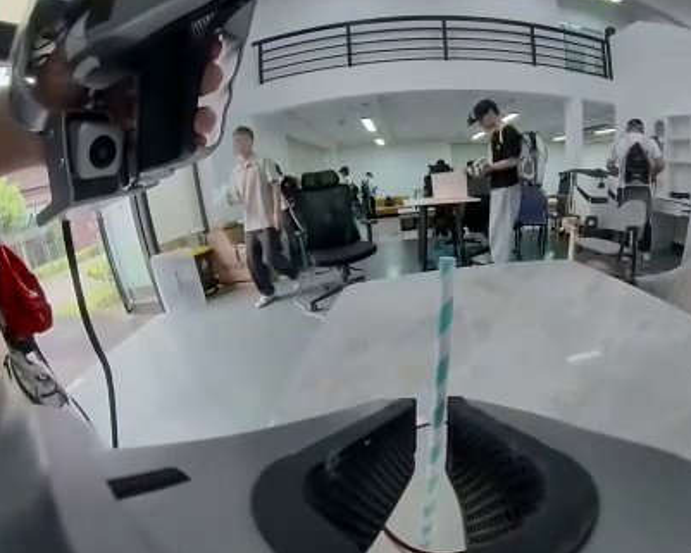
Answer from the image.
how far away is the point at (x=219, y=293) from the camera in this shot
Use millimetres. The depth is 3121 mm.
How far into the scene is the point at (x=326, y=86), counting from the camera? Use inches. Roughly 132 in.
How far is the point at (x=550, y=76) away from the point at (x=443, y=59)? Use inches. Somewhere around 66 in.
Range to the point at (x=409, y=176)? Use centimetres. Looks like 550 cm.
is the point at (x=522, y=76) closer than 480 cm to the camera yes
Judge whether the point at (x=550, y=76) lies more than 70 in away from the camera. yes
